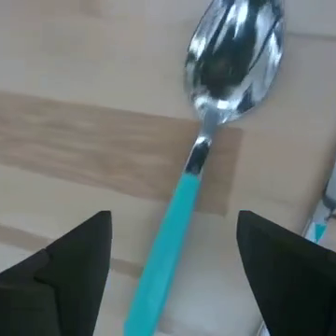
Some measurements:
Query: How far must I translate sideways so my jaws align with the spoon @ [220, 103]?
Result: 24 mm to the right
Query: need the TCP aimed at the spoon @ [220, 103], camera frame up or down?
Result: Up
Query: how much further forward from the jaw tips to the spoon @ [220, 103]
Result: 45 mm
